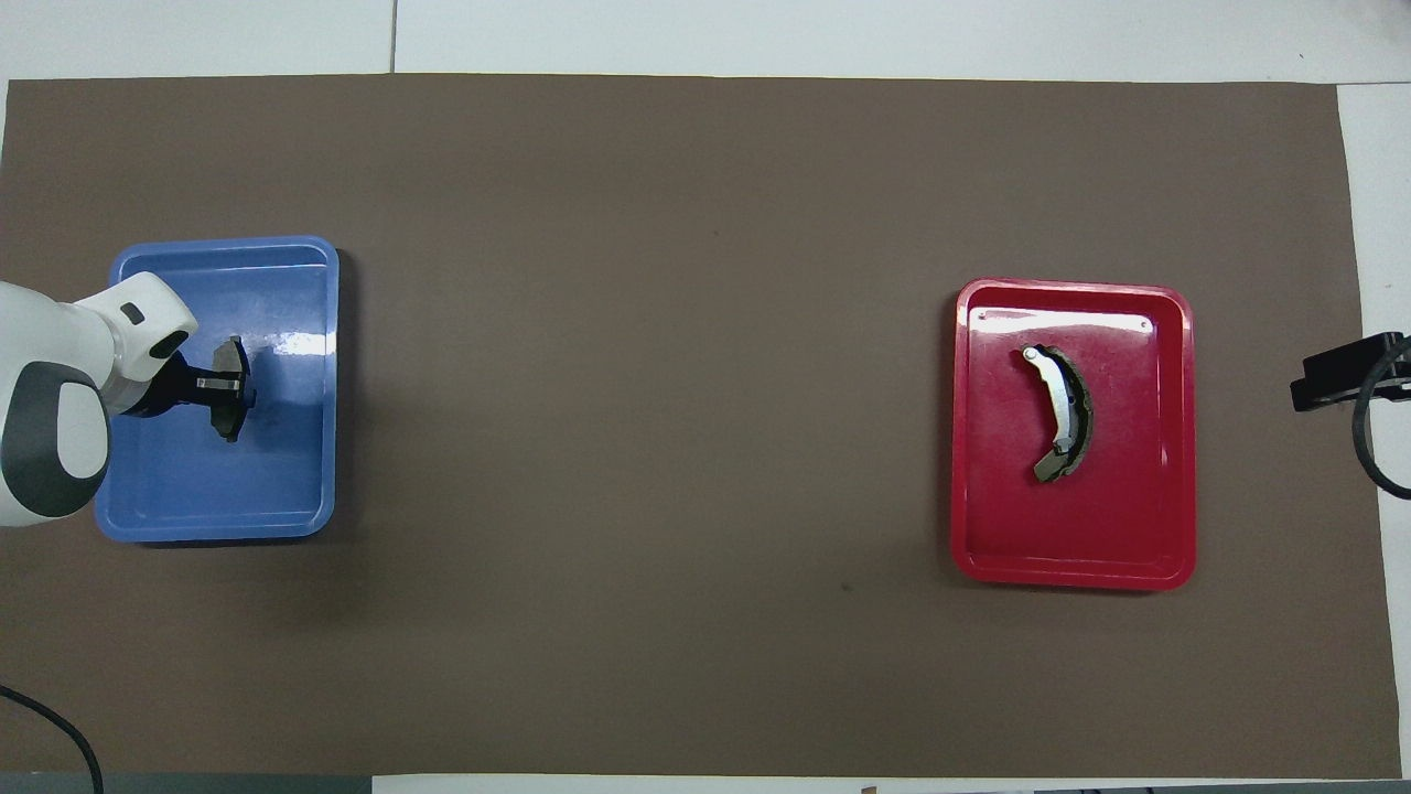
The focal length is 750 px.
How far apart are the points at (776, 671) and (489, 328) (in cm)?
50.1
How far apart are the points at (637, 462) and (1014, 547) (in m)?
0.430
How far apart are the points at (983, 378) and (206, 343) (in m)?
0.882
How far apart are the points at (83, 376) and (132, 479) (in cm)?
35.8
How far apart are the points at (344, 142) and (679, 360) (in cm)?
47.1
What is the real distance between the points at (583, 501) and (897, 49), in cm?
65.2
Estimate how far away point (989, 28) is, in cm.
91.1
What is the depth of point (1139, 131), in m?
0.888
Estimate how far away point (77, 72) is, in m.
0.912
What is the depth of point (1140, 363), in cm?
85.2
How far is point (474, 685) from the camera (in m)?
0.818
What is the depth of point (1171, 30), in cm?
91.3
